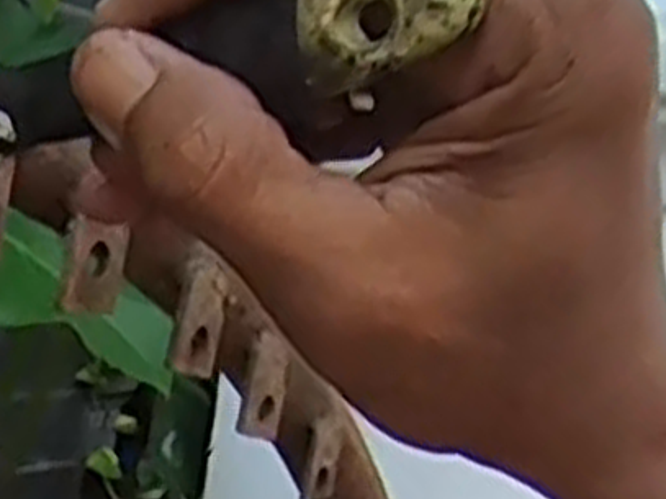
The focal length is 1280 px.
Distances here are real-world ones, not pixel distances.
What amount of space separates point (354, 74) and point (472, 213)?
0.028 meters

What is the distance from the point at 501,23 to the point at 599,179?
0.095ft

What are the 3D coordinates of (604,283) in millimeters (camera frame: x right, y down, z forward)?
(43, 6, 207)

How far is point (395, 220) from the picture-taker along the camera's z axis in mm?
200

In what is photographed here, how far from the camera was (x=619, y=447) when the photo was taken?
8.73 inches

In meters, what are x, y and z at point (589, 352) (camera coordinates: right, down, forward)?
(0.042, 0.017, 0.210)

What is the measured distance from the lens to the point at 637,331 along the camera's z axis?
0.709 ft

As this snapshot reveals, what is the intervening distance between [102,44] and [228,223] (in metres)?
0.036

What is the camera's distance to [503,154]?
0.643 ft

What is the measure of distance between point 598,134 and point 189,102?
63mm

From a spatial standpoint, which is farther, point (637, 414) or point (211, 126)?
point (637, 414)

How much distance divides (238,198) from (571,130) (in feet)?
0.168

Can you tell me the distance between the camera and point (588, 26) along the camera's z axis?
0.192 m

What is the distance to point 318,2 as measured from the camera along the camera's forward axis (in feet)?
0.642

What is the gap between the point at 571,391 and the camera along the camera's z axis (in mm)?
211

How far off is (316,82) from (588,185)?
0.044 meters

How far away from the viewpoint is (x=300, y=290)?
198mm

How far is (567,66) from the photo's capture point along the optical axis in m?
0.191

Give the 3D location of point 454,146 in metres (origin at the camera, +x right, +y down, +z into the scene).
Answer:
(0.019, -0.016, 0.198)

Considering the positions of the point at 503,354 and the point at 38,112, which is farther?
the point at 38,112

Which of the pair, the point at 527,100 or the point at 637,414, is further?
the point at 637,414
